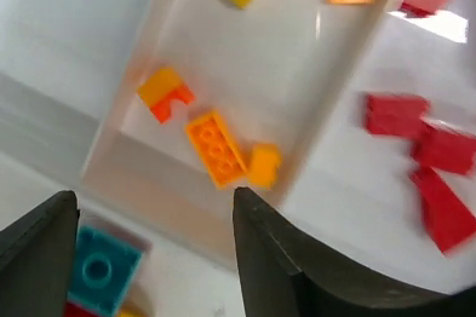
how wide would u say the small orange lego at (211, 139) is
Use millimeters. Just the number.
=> 17
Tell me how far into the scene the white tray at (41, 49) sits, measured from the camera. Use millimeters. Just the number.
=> 227
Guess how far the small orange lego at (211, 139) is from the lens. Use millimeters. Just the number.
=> 208
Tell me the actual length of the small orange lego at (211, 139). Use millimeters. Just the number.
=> 31
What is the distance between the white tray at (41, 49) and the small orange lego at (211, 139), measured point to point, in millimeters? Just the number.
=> 92
